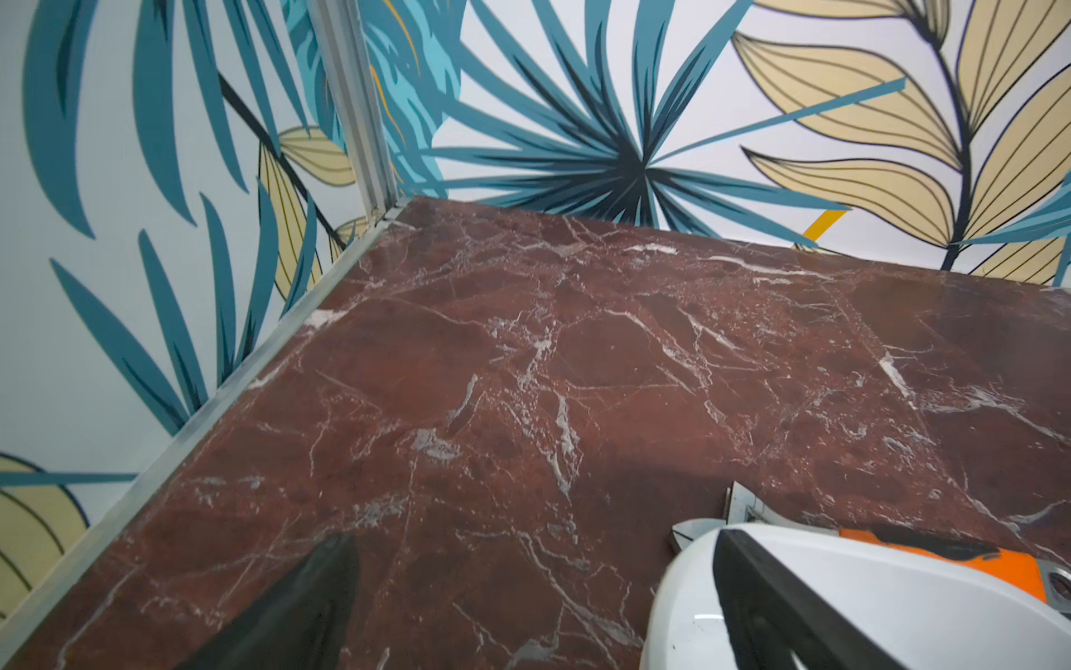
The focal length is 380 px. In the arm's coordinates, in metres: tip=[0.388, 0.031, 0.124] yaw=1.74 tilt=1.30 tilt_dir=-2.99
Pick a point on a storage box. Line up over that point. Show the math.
Storage box: at (899, 584)
Going straight down, the gripper lands at: (516, 644)
Offset right in the picture ≈ 0.140 m
Offset up in the picture ≈ 0.007 m
Picture right, in the arm's axes = (cos(yaw), sin(yaw)) = (cos(1.74), sin(1.74)) = (-0.168, 0.986)
Picture up, in the arm's axes = (-sin(yaw), cos(yaw)) = (-0.986, -0.168)
Move = offset right × picture right + offset up × picture up = 0.140 × (-0.168, 0.986) + 0.007 × (-0.986, -0.168) = (-0.030, 0.137) m
Target = tip + move = (0.388, 0.031) + (-0.030, 0.137) = (0.358, 0.168) m
Length of the move = √((-0.030)² + 0.137²) = 0.140 m
Lined up before moving (within 0.02 m)? 0.140 ≥ 0.02, so no
